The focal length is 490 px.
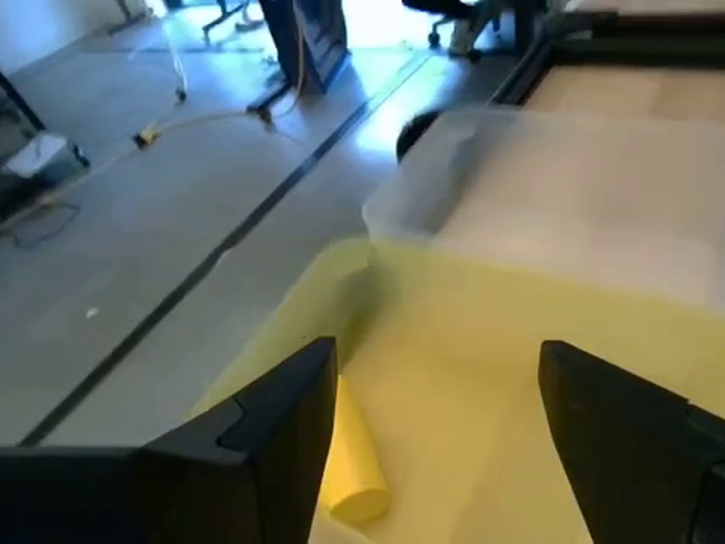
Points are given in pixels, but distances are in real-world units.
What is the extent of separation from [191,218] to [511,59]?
5.740ft

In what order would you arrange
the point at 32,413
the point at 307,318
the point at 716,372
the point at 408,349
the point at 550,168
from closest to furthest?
the point at 716,372 < the point at 307,318 < the point at 408,349 < the point at 550,168 < the point at 32,413

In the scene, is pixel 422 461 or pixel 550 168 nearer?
pixel 422 461

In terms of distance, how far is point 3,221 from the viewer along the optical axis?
2.526 metres

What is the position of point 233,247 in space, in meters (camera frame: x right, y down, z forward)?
(-0.491, -0.095, 1.890)

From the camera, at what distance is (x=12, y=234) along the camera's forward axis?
2412 millimetres

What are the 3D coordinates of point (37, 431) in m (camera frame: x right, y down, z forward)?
(-0.968, 0.475, 1.476)

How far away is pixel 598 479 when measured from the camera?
3.11 inches

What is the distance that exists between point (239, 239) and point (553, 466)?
5.913 ft

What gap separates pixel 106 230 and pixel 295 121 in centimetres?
104.5

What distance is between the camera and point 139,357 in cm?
157.9

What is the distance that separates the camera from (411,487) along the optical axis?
8.82 inches

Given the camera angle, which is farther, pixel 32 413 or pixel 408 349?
pixel 32 413

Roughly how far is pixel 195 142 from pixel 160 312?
4.073ft

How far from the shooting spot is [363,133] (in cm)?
228.5

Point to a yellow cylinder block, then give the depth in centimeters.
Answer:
(351, 466), 20.7 centimeters

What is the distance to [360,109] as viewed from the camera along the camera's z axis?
2.463 metres

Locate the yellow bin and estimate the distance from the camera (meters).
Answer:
[529, 333], 0.234 meters

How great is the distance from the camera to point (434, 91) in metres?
2.424
